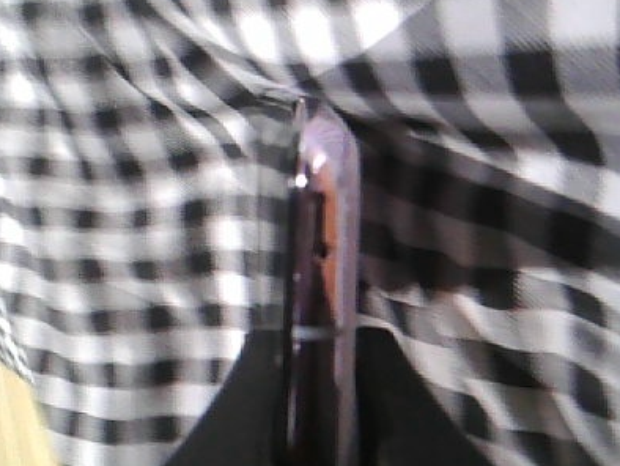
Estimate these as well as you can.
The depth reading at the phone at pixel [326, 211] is 11.5 cm.
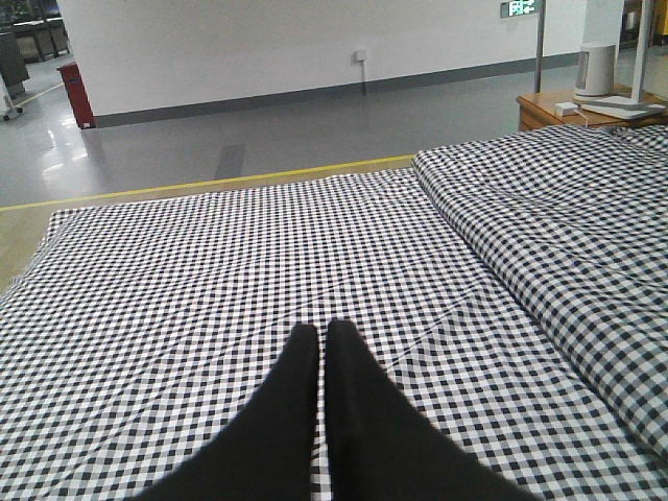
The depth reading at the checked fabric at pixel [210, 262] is 112.6 cm.
